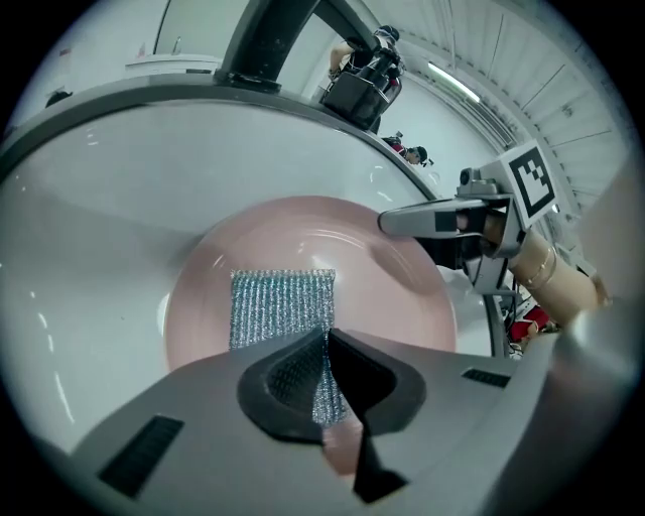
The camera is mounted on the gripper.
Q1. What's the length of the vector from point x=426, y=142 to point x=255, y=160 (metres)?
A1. 4.598 metres

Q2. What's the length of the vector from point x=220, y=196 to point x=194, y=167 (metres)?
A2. 0.033 metres

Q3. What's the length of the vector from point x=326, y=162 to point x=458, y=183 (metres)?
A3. 4.532 metres

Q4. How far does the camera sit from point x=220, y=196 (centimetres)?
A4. 11.1 centimetres

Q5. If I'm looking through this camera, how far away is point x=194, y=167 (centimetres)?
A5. 8.2 centimetres

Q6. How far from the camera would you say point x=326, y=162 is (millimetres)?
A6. 182 millimetres

